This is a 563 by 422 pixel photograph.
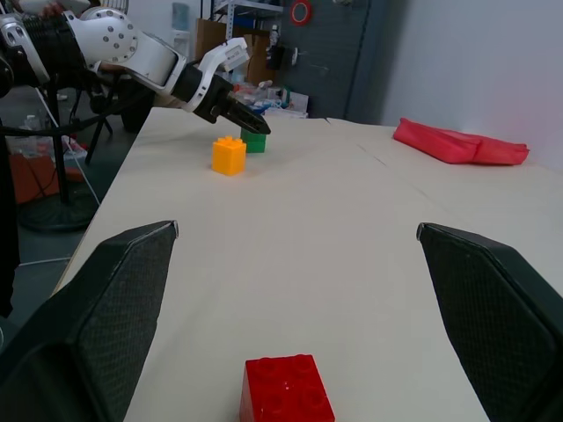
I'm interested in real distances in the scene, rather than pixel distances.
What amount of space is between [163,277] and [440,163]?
25.03 inches

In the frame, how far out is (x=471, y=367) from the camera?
7.5cm

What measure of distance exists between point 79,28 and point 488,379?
1.428 feet

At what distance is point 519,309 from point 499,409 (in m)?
0.021

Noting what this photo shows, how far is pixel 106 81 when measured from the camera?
428 millimetres

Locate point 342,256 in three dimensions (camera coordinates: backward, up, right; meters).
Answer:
(-0.296, -0.039, 0.056)

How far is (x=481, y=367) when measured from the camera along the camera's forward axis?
71 mm

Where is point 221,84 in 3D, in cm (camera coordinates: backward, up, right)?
(-44.7, 16.2, -7.2)

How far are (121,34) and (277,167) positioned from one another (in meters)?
0.234

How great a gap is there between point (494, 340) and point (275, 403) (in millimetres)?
89

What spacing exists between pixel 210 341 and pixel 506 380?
0.162 metres

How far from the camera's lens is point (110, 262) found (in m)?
0.068

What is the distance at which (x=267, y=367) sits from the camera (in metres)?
0.143

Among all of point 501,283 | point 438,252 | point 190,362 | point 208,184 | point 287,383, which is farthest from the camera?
point 208,184

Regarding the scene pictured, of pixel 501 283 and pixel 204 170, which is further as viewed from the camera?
pixel 204 170

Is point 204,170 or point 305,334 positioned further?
point 204,170

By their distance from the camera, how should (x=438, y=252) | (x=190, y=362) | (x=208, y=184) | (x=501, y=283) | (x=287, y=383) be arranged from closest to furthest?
(x=501, y=283), (x=438, y=252), (x=287, y=383), (x=190, y=362), (x=208, y=184)

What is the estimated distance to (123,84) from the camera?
439 mm

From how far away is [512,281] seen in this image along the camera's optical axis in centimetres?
6.5

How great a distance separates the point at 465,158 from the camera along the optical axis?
2.085ft

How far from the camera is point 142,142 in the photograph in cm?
47.6

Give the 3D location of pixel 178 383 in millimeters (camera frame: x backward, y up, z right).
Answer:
(-171, -86, -49)

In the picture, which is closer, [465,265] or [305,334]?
[465,265]
